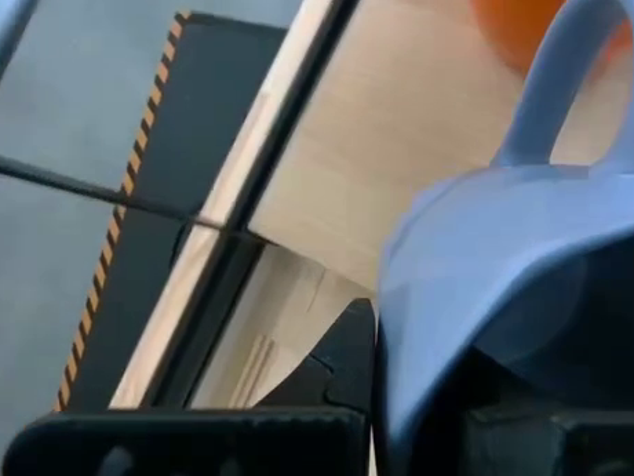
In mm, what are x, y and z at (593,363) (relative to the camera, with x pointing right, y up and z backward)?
(74, -34, -113)

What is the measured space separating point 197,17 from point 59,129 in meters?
0.532

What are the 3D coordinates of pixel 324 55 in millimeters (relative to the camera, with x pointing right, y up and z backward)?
(4, 89, -220)

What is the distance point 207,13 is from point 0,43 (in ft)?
2.375

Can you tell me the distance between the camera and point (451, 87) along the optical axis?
195mm

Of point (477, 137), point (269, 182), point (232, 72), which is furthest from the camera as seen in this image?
point (232, 72)

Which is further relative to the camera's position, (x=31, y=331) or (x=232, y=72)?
(x=31, y=331)

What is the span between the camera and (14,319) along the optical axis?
1.300 meters

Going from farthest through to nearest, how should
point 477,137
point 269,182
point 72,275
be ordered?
point 72,275 > point 269,182 > point 477,137

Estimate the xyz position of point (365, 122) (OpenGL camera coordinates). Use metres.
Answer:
(0.023, 0.053, -0.203)

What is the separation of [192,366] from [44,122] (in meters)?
1.388

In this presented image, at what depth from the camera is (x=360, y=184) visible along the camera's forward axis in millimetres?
200

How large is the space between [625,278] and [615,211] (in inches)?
2.43

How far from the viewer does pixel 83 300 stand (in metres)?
1.246

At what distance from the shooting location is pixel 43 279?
1.291 metres

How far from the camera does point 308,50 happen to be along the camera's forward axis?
0.763 ft

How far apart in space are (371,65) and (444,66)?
0.033 m

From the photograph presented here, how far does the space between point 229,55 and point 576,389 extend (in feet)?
3.837

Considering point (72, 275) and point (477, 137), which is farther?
point (72, 275)

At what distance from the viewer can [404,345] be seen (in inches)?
3.09

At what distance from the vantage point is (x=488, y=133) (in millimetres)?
189

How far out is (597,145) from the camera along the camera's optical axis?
17.7cm
